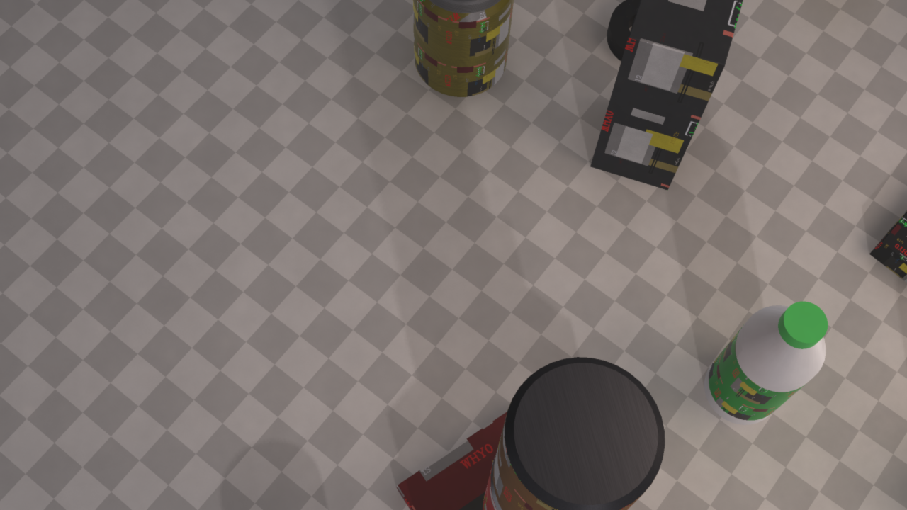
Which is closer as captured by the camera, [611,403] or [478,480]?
[611,403]

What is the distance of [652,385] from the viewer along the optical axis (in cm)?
90.3

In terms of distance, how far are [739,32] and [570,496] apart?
0.663 metres

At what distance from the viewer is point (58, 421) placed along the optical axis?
0.882 metres

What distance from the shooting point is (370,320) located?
919 millimetres

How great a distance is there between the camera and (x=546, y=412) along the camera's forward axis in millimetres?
508

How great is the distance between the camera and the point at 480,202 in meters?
0.963

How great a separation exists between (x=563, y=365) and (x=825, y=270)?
506 mm

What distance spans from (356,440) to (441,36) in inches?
13.27

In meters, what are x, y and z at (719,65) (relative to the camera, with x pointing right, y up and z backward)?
(0.189, 0.134, -0.783)

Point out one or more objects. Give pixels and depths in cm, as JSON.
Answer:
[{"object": "can", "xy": [578, 440], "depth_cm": 50.3}]

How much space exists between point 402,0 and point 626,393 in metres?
0.624

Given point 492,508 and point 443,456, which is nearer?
point 492,508

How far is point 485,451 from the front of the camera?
2.834ft

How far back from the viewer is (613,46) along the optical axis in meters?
1.015

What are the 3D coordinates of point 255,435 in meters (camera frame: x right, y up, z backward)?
(-0.158, -0.144, -0.881)

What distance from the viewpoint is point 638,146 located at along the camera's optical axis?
91.9cm

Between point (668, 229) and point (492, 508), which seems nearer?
point (492, 508)
